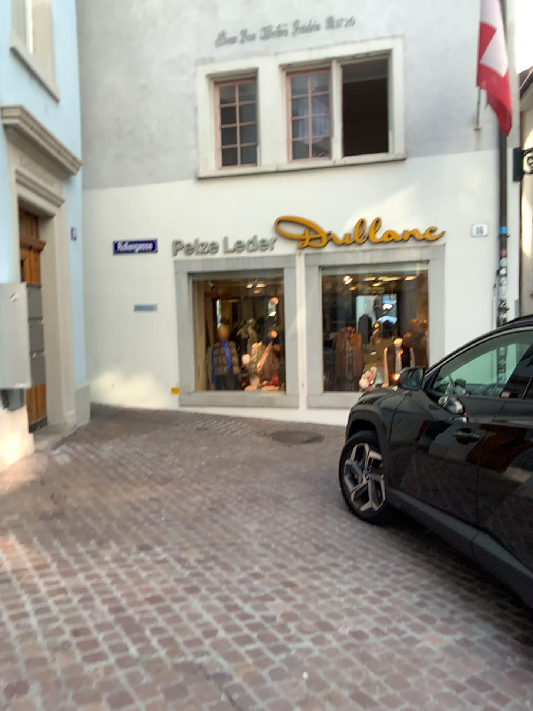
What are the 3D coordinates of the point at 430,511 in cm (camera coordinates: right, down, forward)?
(96, 93, 348)

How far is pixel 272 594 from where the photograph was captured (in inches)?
123

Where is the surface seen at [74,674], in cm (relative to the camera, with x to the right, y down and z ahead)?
(-75, 124, 228)

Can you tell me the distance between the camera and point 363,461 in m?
4.64

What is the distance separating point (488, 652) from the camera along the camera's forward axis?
273cm

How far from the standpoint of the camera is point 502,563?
10.4ft

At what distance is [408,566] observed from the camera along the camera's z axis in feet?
12.1

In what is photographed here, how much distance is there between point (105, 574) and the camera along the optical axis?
3.19 m

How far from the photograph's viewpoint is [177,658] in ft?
8.03

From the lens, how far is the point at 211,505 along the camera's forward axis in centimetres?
456

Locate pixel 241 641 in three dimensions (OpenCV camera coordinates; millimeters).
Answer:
(-116, 1284, 2621)

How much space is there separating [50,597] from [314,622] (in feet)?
4.26

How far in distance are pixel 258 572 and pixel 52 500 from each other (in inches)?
73.6

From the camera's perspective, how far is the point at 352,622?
2.90 metres
